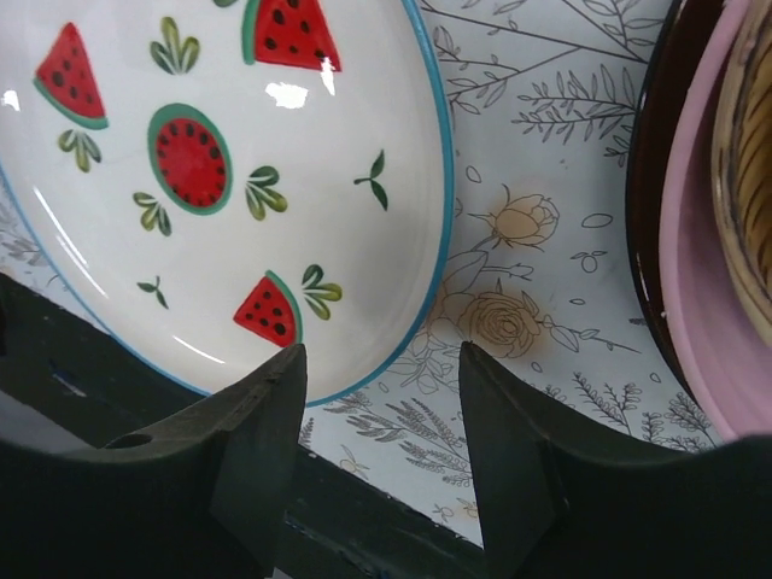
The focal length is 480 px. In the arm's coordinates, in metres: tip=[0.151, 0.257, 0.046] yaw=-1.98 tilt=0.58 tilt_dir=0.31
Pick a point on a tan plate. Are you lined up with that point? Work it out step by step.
Tan plate: pixel (743, 120)
Going straight down, the gripper lands at: (398, 335)
Offset right in the image: about 0.074 m
Offset up in the image: about 0.073 m
Image right, in the arm's axes = (cos(yaw), sin(yaw)) = (cos(-1.98), sin(-1.98)) = (-0.398, -0.917)
Image up, in the arm's axes = (-sin(yaw), cos(yaw)) = (0.917, -0.398)
Move = offset right * image right + offset up * image up = 0.074 * (-0.398, -0.917) + 0.073 * (0.917, -0.398) = (0.037, -0.097) m
New position = tip + move = (0.151, 0.257) + (0.037, -0.097) = (0.188, 0.160) m
Length of the move = sqrt(0.037^2 + (-0.097)^2) = 0.104 m
Lined up (within 0.02 m)? 0.104 >= 0.02, so no
